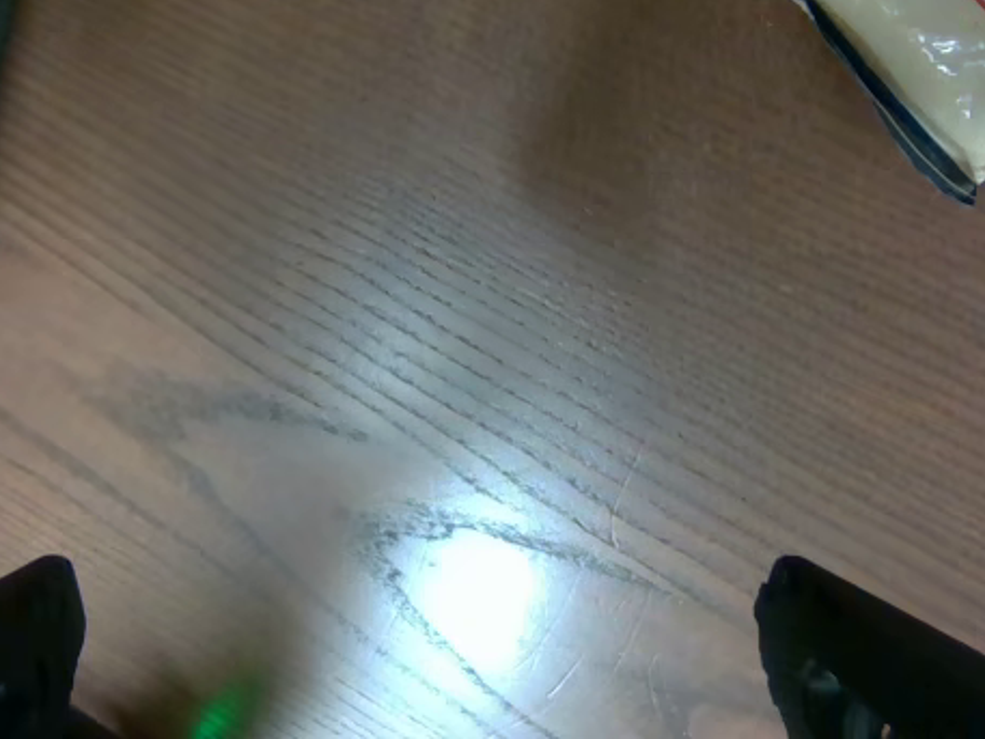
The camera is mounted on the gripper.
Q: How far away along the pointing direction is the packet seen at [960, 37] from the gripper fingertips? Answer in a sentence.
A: The gripper's remaining advance to be level with the packet seen at [960, 37] is 0.074 m.
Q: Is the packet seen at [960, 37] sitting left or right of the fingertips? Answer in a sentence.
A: The side of the gripper that the packet seen at [960, 37] is on is the right.
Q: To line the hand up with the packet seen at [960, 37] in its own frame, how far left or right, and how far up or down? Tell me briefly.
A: Go 0.105 m to the right and 0.068 m up.
